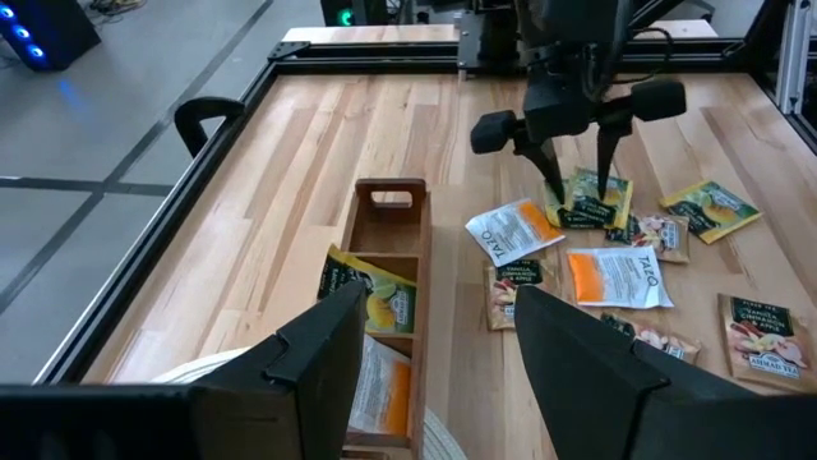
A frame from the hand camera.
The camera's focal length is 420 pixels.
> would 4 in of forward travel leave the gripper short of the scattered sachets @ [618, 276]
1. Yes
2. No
1
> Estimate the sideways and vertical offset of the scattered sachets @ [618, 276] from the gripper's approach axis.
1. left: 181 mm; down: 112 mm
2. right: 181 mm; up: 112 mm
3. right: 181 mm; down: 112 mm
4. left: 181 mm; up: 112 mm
3
